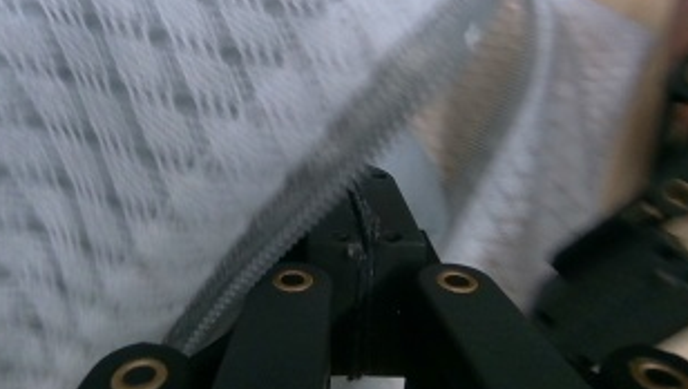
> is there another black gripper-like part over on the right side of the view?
yes, there's a blurry black part with brass-coloured rings on the right.
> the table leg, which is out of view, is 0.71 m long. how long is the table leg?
0.71 m
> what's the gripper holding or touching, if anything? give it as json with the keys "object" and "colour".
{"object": "edge strip of a mesh fabric item", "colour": "grey"}
> How far is the point at (264,182) to the grey zipper at (354,141) in cm?
1.9
> How far is the grey zipper at (354,141) from me, looking through this camera in cm?
9.4
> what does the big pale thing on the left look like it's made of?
it looks like a woven or knitted mesh fabric.
